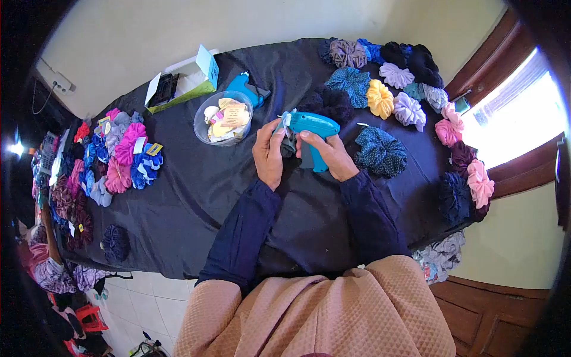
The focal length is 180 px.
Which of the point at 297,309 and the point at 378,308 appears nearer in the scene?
the point at 378,308

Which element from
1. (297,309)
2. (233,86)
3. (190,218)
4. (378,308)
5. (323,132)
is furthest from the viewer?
(233,86)

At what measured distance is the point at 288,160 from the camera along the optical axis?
1.327ft

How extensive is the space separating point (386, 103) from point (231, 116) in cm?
40.7

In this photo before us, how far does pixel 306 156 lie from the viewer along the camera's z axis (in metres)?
0.391

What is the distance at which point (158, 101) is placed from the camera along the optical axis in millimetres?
414

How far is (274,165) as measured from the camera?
333 millimetres

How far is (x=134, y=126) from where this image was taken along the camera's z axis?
0.383m

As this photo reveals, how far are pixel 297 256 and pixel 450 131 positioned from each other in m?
0.597

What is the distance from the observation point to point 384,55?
17.94 inches

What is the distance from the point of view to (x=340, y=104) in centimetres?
39.9

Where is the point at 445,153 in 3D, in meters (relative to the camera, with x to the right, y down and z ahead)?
(0.504, -0.100, 0.428)

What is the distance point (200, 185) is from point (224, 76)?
0.348m

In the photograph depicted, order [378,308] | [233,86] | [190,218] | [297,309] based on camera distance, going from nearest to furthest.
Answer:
[378,308]
[297,309]
[190,218]
[233,86]

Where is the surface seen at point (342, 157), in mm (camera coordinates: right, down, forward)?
(98, -50, 333)

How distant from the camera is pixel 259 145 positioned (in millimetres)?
343

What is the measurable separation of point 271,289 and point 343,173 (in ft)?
0.833

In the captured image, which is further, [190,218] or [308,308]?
[190,218]

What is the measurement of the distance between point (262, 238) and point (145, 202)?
36.0cm

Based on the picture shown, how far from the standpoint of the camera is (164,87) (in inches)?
16.26

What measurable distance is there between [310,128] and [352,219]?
20.8 centimetres

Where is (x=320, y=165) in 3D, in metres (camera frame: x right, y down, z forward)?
(0.064, -0.040, 0.379)

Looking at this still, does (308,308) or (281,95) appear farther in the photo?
(281,95)
